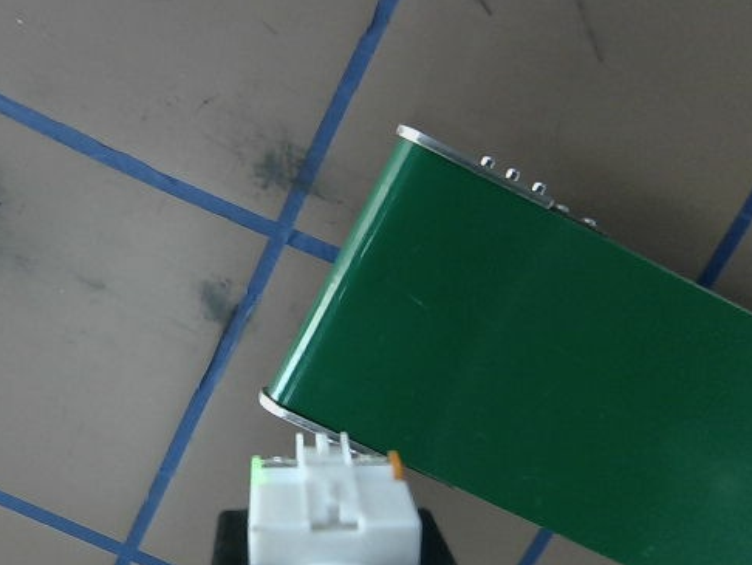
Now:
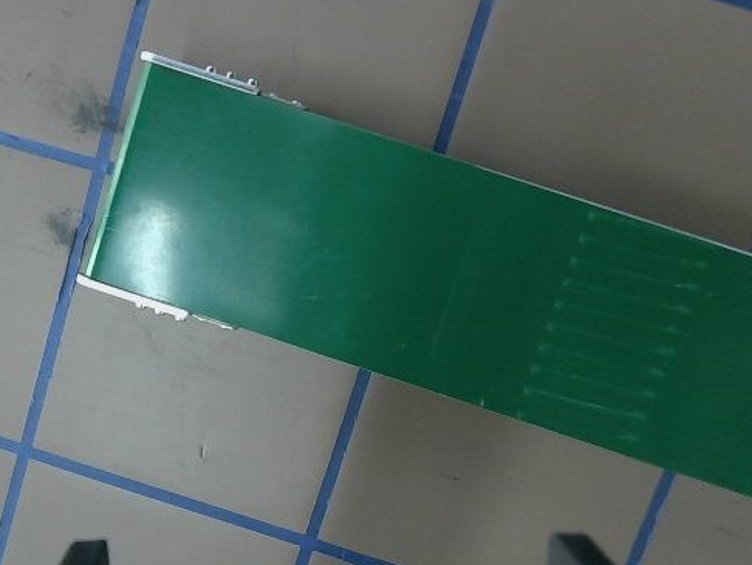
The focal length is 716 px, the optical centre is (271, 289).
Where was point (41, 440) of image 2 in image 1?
[149, 543]
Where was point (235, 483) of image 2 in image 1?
out of view
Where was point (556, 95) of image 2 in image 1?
out of view
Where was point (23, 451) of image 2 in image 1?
[126, 553]
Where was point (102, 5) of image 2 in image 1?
[320, 26]
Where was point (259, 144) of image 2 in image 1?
[537, 273]
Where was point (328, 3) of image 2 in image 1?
[615, 75]
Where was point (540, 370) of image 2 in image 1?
out of view
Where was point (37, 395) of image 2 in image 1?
[154, 494]
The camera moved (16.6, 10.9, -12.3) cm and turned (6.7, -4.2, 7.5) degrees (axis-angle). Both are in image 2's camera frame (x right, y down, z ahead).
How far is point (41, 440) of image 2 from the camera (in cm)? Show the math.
Match in image 1: (149, 543)
Lens distortion: small
Corrected for the turn = (149, 543) rotated by (-6.7, 4.2, -7.5) degrees = (239, 650)
Disparity in y = 650 - 440 = 210 px
Pixels from centre = 650 - 289 = 361 px
Depth = (focal length × move down - pixels from centre × move ahead) / disparity = (716 × 10.9 - 361 × (-12.3)) / 210 = (7804.4 - (-4440.3)) / 210 = 12244.7 / 210 = 58.3 cm
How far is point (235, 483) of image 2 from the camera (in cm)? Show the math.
Match in image 1: out of view, so can't triangulate
Depth by eye ≈ 56.9 cm
